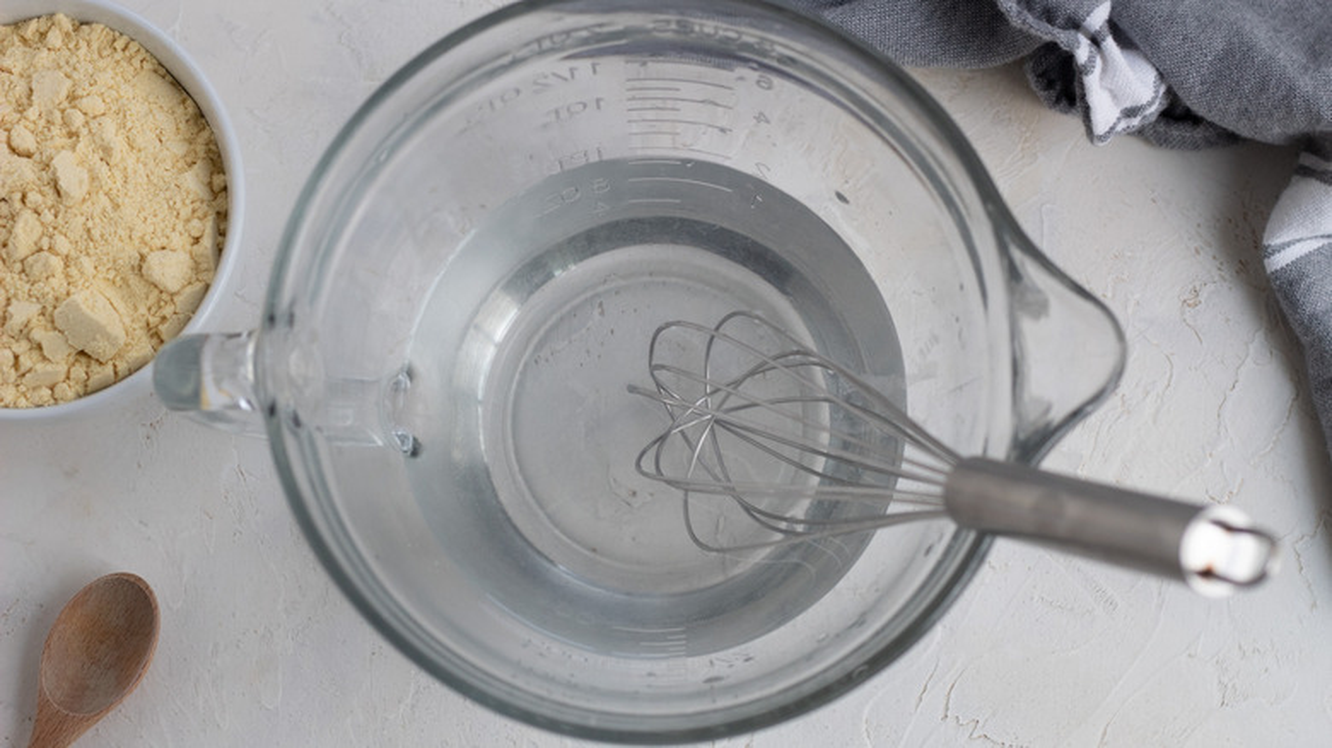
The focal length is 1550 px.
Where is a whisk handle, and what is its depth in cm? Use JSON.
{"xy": [1112, 523], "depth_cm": 37.1}
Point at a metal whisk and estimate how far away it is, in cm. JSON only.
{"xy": [885, 465], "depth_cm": 51.3}
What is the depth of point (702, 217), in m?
0.543
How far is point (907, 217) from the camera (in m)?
0.504
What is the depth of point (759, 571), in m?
0.521
